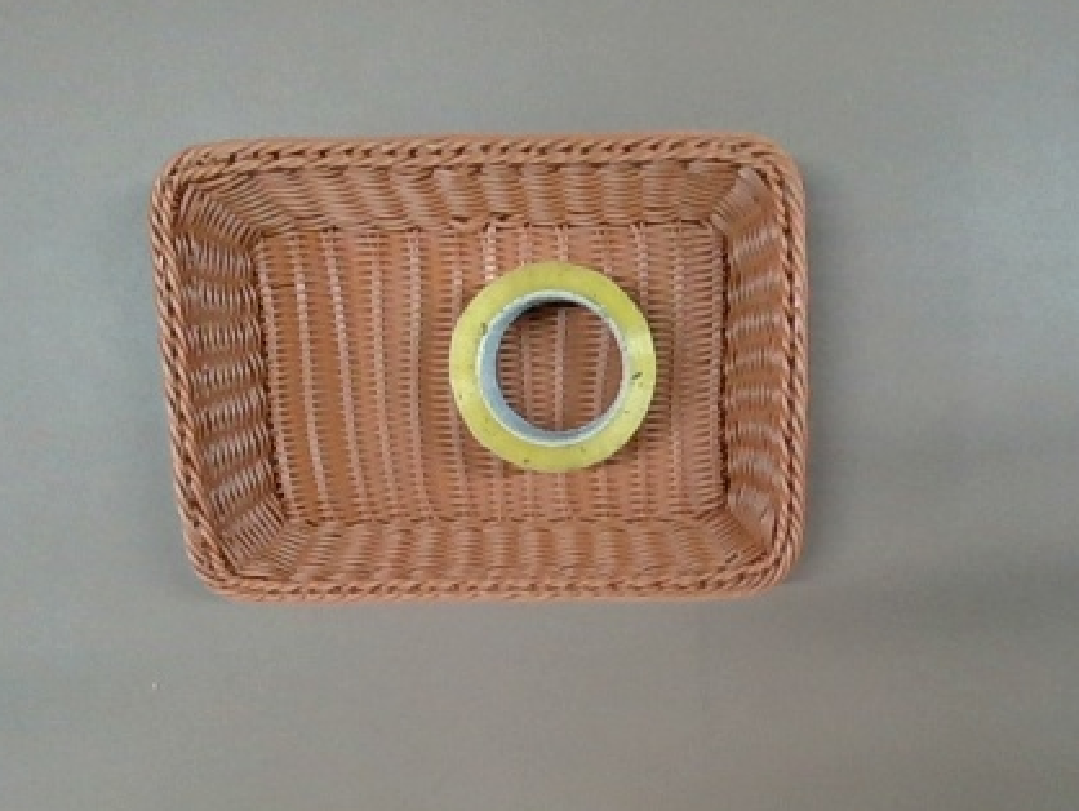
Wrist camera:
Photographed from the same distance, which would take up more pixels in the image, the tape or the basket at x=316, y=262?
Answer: The basket.
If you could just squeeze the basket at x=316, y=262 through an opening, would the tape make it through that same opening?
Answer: Yes.
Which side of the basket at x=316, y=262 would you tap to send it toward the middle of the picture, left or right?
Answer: Left.
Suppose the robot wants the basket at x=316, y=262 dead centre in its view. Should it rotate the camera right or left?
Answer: Left.
